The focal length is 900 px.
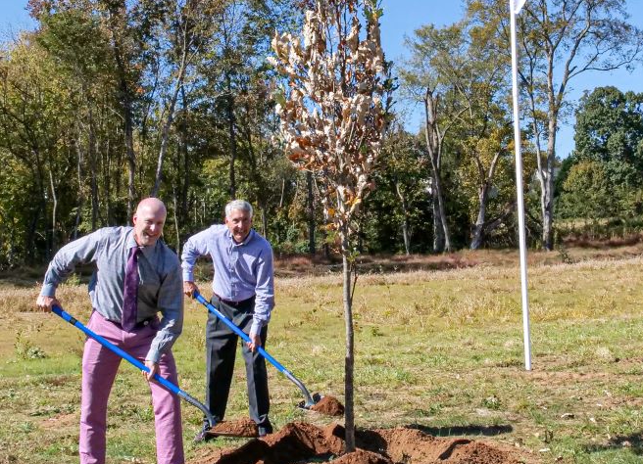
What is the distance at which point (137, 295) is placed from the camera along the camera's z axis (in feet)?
21.1

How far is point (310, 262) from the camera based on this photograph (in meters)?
44.2

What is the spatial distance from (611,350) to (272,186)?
45.5m

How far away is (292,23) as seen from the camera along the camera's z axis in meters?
42.2

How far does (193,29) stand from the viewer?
1498 inches

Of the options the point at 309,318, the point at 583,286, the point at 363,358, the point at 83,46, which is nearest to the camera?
the point at 363,358

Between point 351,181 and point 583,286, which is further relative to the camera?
point 583,286

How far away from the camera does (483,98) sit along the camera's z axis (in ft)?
163

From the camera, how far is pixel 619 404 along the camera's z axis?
866 centimetres

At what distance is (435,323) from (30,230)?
117ft

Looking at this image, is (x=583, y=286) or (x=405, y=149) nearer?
(x=583, y=286)

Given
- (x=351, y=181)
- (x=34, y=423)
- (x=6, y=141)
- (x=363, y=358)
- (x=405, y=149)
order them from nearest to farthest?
(x=351, y=181)
(x=34, y=423)
(x=363, y=358)
(x=6, y=141)
(x=405, y=149)

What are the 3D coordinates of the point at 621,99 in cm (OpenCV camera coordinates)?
(2569, -1134, 7489)

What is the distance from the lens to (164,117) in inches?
1751

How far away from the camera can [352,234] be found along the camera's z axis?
636cm

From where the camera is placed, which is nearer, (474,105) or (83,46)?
(83,46)

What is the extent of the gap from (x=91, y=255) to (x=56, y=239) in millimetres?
44705

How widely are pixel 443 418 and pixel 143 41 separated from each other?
3310cm

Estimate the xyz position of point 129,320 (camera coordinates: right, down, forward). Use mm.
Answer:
(-1341, 617, 6425)

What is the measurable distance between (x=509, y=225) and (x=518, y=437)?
50765 millimetres

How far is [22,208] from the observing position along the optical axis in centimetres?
5093

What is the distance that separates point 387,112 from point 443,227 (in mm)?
45469

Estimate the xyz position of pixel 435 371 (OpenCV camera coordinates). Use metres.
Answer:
(1.43, 1.73, 11.25)
